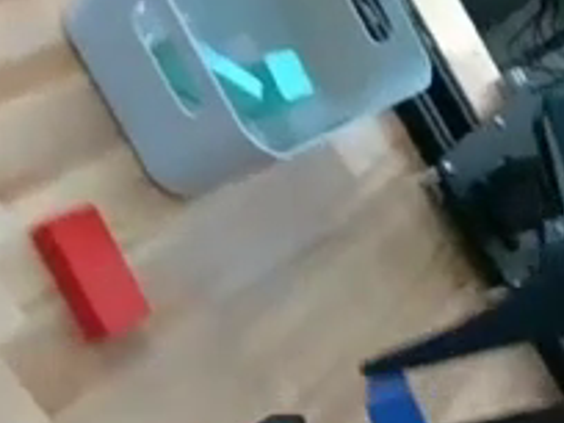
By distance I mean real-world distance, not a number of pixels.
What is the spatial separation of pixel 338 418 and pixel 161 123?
202 millimetres

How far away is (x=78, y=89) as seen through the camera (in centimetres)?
49.6

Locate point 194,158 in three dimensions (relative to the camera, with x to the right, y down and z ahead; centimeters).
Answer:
(-4.3, -2.6, 48.0)

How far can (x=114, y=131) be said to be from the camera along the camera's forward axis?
503 mm

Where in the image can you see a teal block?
(241,78)

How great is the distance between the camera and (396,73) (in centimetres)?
59.7

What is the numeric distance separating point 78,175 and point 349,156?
218 millimetres

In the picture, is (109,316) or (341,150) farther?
(341,150)

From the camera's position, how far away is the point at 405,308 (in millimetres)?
614

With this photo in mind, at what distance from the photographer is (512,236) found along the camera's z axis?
2.268 feet

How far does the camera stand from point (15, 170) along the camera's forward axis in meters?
0.454

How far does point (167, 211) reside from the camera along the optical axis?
1.659 ft

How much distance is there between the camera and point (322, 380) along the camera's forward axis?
538mm

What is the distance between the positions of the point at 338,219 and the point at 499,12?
74.69 inches

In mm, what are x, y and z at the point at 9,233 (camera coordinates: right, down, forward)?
(-124, 12, 439)

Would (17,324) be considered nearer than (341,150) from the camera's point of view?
Yes

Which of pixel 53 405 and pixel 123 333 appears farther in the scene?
pixel 123 333
